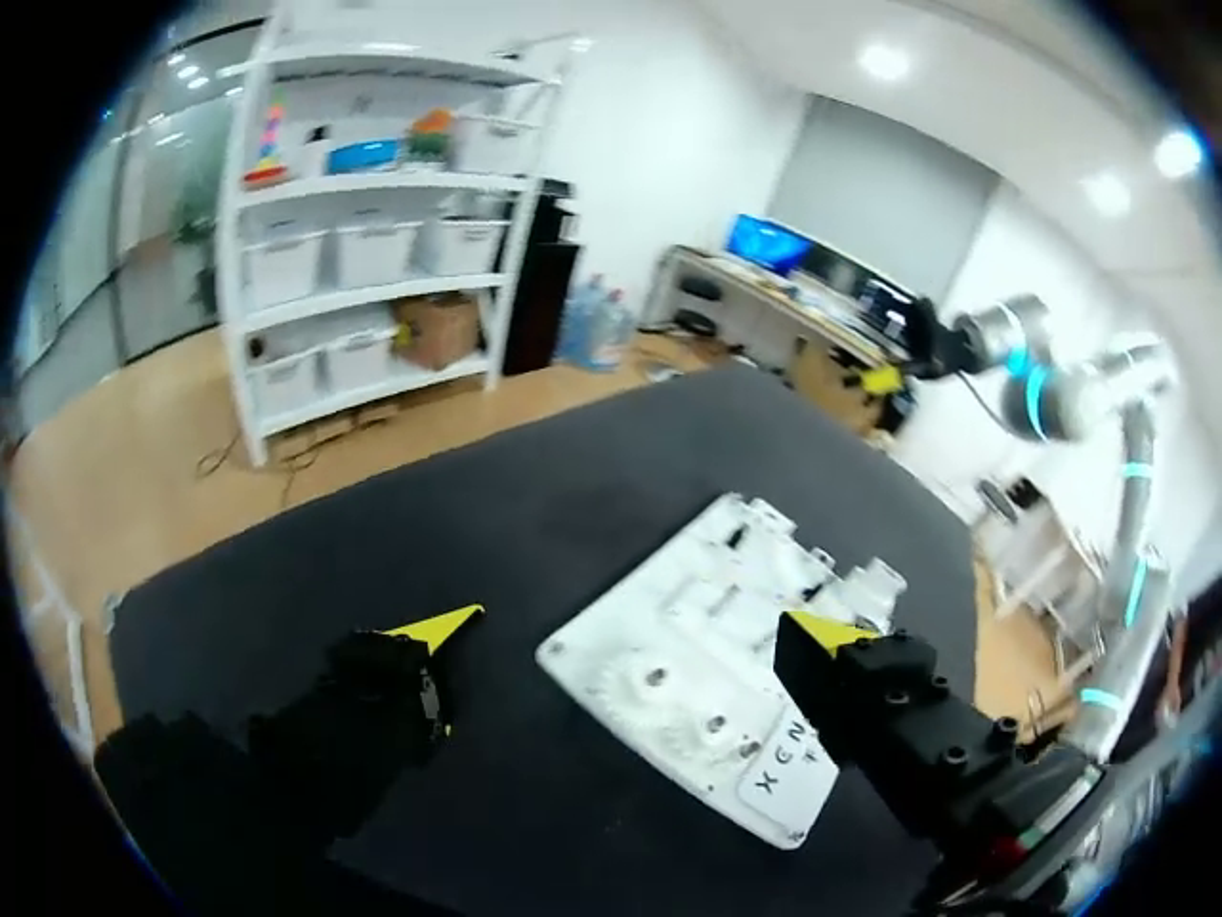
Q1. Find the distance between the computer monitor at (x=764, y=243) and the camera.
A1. 255.4 cm

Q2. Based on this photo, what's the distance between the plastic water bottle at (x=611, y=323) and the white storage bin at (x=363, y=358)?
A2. 120.6 cm

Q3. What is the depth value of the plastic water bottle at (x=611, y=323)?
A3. 195.8 cm

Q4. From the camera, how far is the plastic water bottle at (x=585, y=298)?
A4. 201.0 cm

